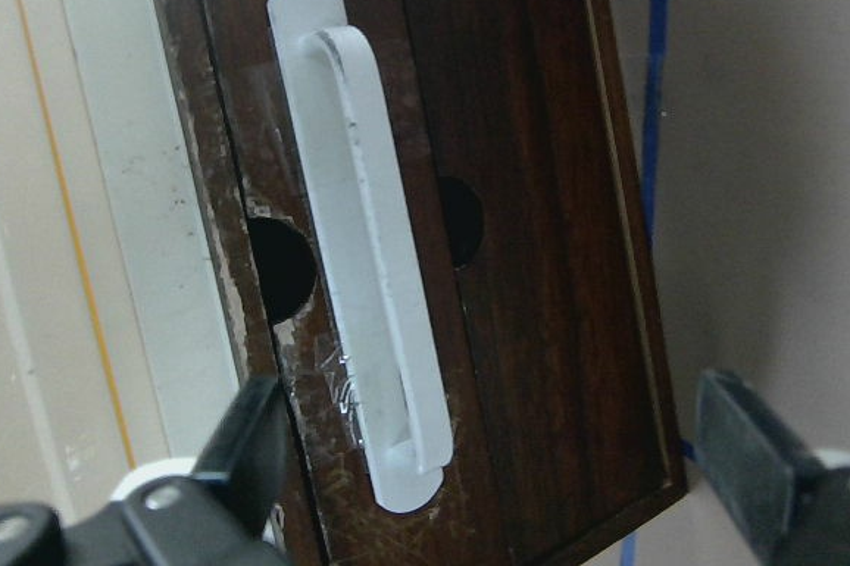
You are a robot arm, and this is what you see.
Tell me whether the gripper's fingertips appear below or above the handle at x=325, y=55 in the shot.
below
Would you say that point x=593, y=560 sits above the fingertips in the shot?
no
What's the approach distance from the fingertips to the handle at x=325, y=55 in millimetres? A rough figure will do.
about 97 millimetres
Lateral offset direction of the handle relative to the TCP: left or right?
left
